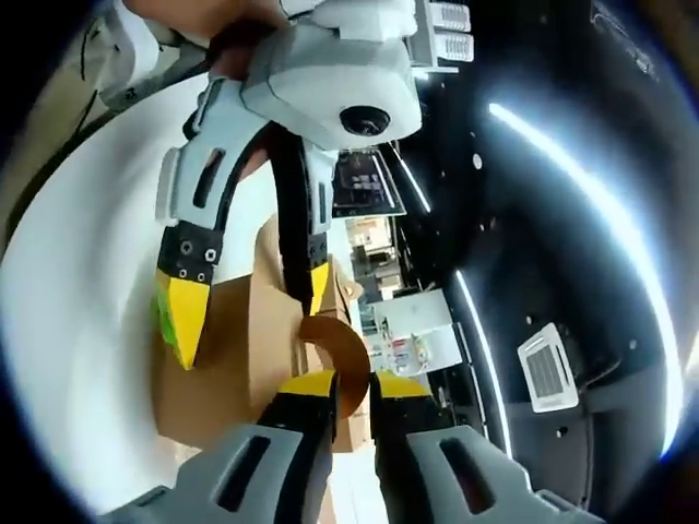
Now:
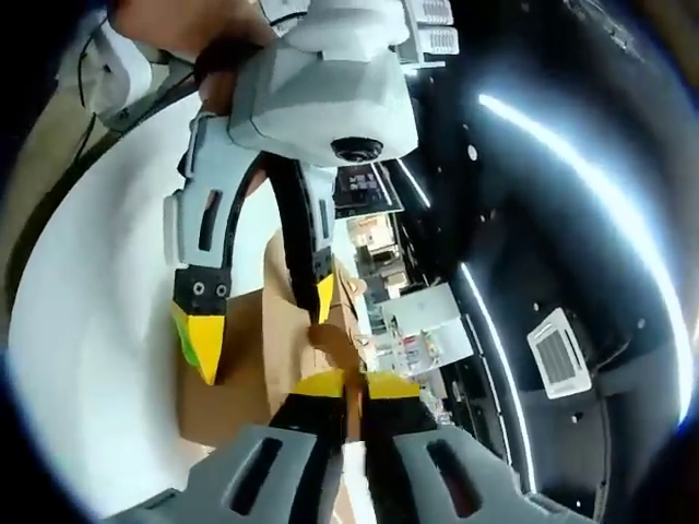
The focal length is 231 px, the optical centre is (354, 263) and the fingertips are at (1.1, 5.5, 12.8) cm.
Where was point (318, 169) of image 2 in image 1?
[320, 152]
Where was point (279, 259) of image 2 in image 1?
[272, 244]
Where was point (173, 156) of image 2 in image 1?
[174, 130]
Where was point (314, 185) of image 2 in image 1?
[314, 166]
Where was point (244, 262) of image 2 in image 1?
[234, 245]
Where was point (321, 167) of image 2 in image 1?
[323, 150]
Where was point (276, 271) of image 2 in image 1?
[268, 256]
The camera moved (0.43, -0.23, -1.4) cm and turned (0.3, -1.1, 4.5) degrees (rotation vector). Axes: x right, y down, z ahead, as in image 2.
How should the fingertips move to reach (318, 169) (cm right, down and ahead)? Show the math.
In image 1: (320, 152)
Lens distortion: too large to triangulate
Depth ≈ 13.7 cm
Right of the camera ≈ -2.3 cm
Down from the camera ≈ -6.0 cm
Offset = (right, down, depth) - fingertips = (-2.3, -6.0, 13.7) - (1.1, 5.5, 12.8) = (-3.4, -11.5, 0.9) cm
Between the fingers? no
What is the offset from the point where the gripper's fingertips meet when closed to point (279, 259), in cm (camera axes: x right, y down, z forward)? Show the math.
In image 1: (272, 244)
Lens distortion: small
Corrected for the turn = (272, 244) rotated by (-0.3, 1.1, -4.5) degrees = (276, 252)
Disparity in y = 252 - 259 = -7 px, too small to triangulate
Depth ≈ 16.3 cm
Right of the camera ≈ -5.6 cm
Down from the camera ≈ -0.3 cm
Offset = (right, down, depth) - fingertips = (-5.6, -0.3, 16.3) - (1.1, 5.5, 12.8) = (-6.7, -5.8, 3.5) cm
Between the fingers? no
